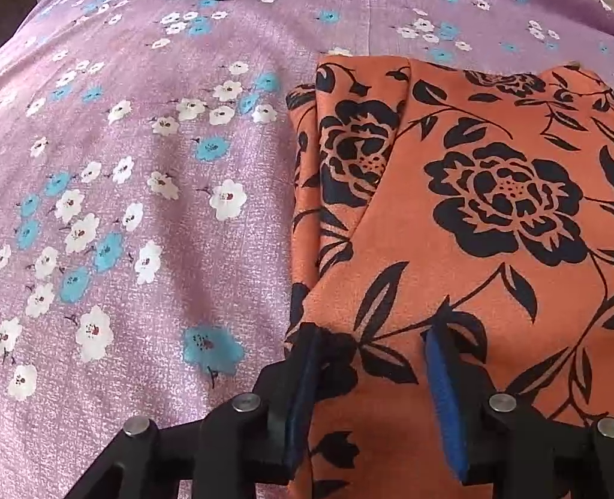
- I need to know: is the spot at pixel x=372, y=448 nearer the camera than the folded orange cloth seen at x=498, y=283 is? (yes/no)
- yes
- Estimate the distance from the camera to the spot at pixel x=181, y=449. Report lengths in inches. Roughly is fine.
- 3 in
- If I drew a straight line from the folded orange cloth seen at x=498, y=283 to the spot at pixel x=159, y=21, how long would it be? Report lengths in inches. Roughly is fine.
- 17 in
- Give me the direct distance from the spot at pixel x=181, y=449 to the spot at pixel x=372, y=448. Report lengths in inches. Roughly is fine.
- 2 in
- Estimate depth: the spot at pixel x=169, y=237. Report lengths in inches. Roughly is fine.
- 7 in
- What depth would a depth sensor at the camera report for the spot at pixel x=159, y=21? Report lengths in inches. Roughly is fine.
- 13 in
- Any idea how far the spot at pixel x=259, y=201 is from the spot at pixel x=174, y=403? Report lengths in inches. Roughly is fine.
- 4 in
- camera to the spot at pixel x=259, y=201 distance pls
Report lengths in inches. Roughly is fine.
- 8 in
